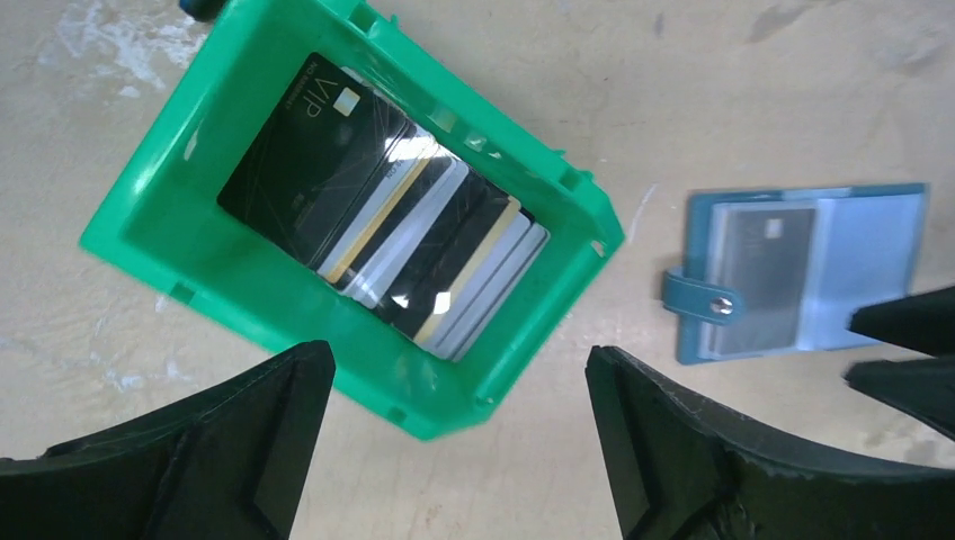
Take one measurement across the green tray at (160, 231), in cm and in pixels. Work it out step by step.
Actual size ≈ 17.4 cm
Edges: (174, 92), (552, 329)
Size in pixels = sqrt((552 - 174)^2 + (329 - 92)^2) = 446 px
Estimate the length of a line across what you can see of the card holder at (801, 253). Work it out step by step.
Actual size ≈ 9.8 cm
Edges: (791, 190), (799, 350)
Size in pixels = sqrt((799 - 791)^2 + (350 - 190)^2) = 160 px
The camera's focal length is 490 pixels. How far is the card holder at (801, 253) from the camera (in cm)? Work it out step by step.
Distance from the camera = focal length * actual size / size in pixels = 490 * 9.8 / 160 = 30.0 cm
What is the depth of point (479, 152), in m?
0.211
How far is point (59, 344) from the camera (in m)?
0.238
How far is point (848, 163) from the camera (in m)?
0.284
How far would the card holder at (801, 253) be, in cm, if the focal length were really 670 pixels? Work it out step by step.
Distance from the camera = focal length * actual size / size in pixels = 670 * 9.8 / 160 = 41.0 cm
